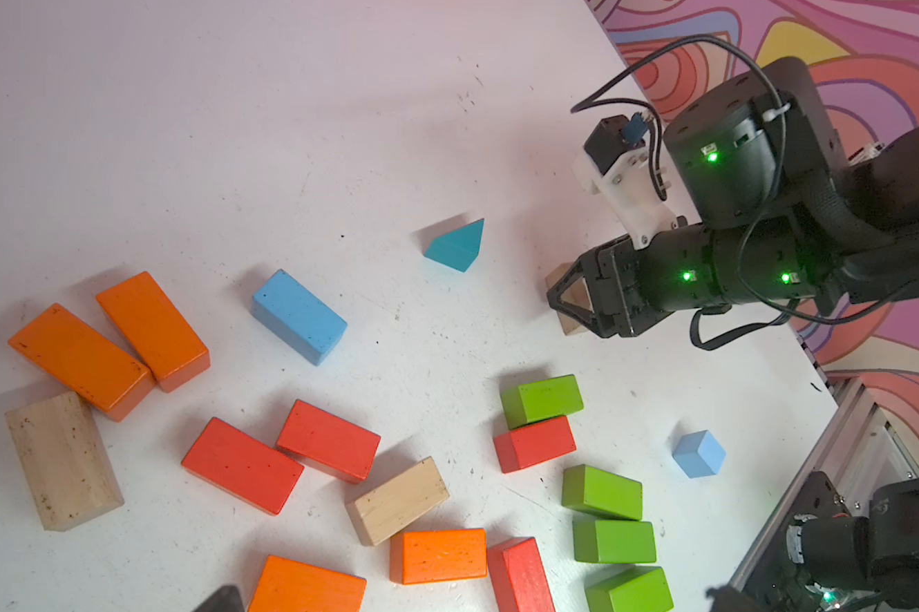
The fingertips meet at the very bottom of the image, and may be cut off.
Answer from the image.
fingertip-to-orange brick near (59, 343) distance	27 centimeters
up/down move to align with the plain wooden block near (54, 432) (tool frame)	down: 5 centimeters
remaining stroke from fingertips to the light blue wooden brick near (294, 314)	23 centimeters
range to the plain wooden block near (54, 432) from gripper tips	25 centimeters
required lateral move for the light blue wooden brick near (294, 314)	left
